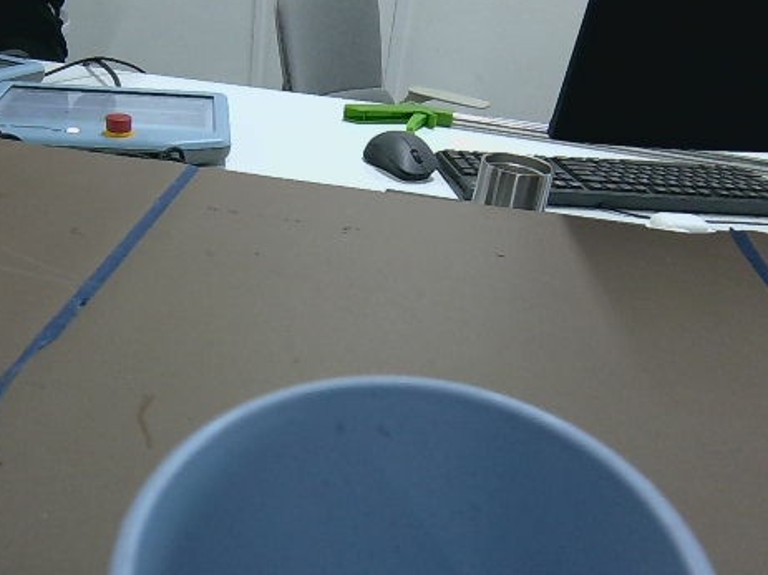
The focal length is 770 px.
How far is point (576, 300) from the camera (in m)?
0.451
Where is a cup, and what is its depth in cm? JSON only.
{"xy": [360, 541], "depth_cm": 17.2}
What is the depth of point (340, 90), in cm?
169.5
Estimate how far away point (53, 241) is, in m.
0.450
